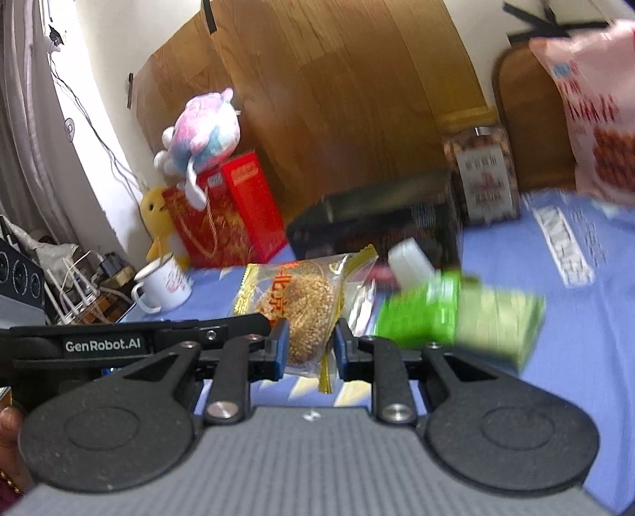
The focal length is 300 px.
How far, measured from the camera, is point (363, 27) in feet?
1.14

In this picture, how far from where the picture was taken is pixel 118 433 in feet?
0.14

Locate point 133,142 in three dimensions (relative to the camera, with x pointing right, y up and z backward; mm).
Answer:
(-509, 327, -698)

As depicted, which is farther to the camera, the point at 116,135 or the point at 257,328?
the point at 116,135

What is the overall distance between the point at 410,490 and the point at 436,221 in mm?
266

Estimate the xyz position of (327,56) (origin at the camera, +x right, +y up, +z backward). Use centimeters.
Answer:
(2.8, 32.0, -39.6)

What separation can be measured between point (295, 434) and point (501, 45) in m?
0.50

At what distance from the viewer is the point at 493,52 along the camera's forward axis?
293 mm

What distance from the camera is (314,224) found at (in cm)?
34.2

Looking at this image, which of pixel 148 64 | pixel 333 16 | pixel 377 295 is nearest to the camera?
pixel 377 295

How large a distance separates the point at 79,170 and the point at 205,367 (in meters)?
0.90

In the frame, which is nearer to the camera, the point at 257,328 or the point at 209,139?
the point at 257,328

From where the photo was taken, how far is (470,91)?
0.34 m

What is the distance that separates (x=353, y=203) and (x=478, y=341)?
28.4 cm

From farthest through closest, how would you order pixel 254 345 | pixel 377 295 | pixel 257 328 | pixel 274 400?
pixel 377 295 > pixel 274 400 > pixel 257 328 > pixel 254 345

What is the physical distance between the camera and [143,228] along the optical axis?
0.80 m

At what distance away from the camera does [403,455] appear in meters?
0.04

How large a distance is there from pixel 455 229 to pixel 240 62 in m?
0.48

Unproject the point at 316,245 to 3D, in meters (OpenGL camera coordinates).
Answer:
(0.008, 0.012, -0.353)

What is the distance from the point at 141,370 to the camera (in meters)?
0.07

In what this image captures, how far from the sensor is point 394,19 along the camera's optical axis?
322 millimetres

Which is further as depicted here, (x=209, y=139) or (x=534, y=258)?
(x=209, y=139)

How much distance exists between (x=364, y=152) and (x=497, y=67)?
27.1 cm
